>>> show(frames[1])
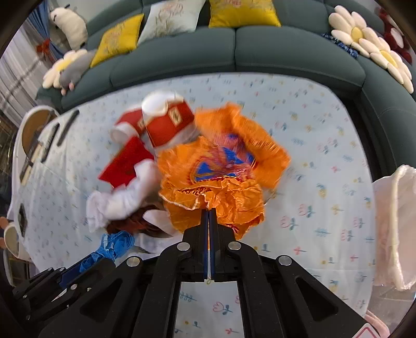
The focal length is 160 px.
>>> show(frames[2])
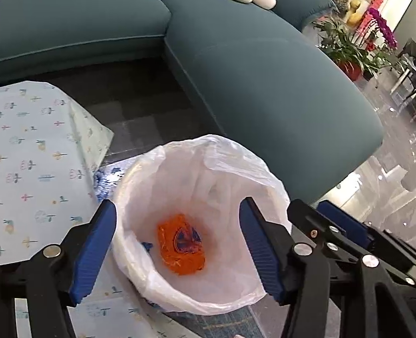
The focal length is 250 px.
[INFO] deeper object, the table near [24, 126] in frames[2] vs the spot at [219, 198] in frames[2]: The spot at [219, 198] in frames[2].
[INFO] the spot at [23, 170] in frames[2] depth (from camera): 27.6 centimeters.
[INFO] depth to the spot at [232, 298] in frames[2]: 29.7 centimeters.
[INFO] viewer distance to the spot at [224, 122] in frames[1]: 22.9 centimeters.
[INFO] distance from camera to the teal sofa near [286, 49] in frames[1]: 47.9 centimeters.
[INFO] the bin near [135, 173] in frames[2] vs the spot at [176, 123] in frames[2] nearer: The bin near [135, 173] in frames[2].
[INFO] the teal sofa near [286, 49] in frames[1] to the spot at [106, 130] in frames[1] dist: 73.9 centimeters.
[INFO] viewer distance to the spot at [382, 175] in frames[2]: 156.6 centimeters.
